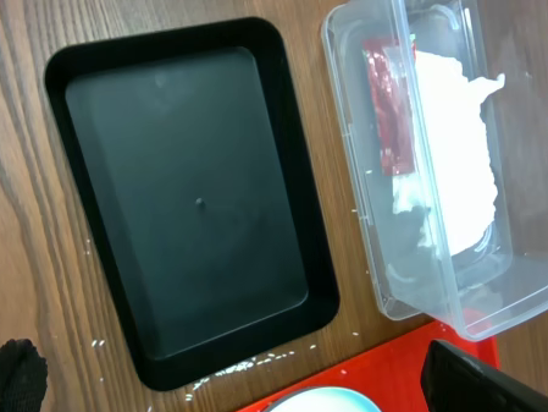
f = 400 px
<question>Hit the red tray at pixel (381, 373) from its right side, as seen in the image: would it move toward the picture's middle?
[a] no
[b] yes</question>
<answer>b</answer>
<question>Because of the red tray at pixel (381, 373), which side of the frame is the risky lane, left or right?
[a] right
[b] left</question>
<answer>a</answer>
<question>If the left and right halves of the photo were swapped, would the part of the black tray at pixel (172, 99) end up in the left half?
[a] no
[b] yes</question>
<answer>a</answer>
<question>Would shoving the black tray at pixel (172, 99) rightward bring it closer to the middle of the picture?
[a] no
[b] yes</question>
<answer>b</answer>
